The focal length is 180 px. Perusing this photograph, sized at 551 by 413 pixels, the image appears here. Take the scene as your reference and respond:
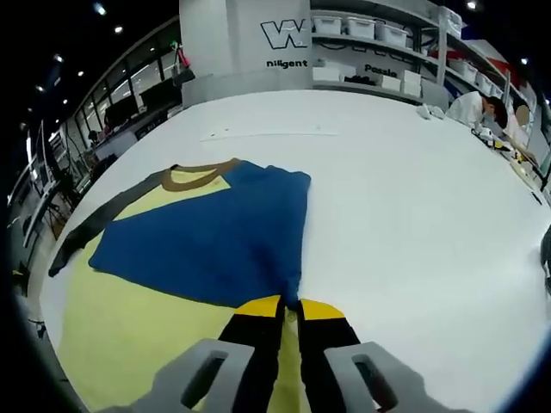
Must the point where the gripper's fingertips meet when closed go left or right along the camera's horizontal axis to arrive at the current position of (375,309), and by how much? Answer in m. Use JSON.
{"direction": "right", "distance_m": 0.056}

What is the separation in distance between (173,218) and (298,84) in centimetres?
246.0

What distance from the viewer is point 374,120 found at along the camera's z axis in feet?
1.265

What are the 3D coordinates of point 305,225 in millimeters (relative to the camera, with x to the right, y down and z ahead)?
(19, 10, 169)

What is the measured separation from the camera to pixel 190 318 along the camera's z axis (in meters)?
0.112

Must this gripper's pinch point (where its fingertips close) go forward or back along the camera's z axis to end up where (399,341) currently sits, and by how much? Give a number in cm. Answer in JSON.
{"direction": "back", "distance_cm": 4.0}

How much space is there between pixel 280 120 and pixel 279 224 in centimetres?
32.9

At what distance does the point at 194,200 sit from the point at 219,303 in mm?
127

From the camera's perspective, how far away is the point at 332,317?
0.080m

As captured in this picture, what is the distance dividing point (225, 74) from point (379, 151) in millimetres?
2289

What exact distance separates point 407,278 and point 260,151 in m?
0.262

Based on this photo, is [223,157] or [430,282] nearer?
[430,282]

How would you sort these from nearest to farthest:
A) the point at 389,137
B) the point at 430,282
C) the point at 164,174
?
the point at 430,282, the point at 164,174, the point at 389,137

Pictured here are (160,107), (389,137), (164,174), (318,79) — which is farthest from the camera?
(160,107)

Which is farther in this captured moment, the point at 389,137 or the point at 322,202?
the point at 389,137

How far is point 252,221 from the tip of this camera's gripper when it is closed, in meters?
0.074

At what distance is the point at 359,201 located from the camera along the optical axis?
0.185 metres

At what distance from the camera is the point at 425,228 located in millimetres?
151

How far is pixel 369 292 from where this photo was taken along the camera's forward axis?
0.391 feet

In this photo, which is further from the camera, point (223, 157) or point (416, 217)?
point (223, 157)

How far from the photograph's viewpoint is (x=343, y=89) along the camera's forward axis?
1717 mm

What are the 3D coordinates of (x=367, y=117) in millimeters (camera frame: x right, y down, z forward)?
(218, -259, 397)

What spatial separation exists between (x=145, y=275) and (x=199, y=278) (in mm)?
67

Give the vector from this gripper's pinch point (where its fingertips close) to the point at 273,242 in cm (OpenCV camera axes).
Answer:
(-2.1, -3.3, 1.9)

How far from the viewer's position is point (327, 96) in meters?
0.594

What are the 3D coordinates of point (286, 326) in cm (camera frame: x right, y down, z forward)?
(0.1, 7.5, 10.5)

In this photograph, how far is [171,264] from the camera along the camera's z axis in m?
0.139
